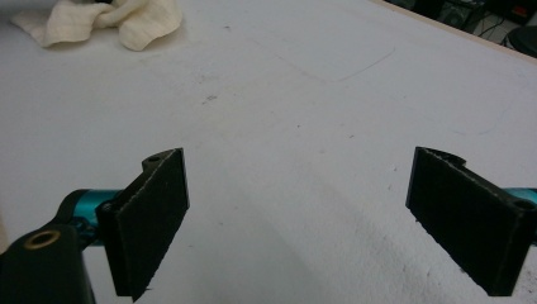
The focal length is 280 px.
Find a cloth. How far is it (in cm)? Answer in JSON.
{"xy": [146, 19], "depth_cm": 30.3}
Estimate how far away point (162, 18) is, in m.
0.31
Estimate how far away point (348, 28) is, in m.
0.37
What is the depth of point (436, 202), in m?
0.09
